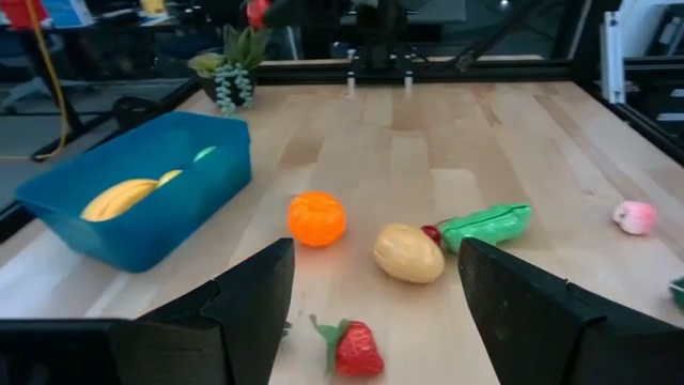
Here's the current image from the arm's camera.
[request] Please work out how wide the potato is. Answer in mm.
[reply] 54 mm
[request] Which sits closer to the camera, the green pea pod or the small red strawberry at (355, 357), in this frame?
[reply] the small red strawberry
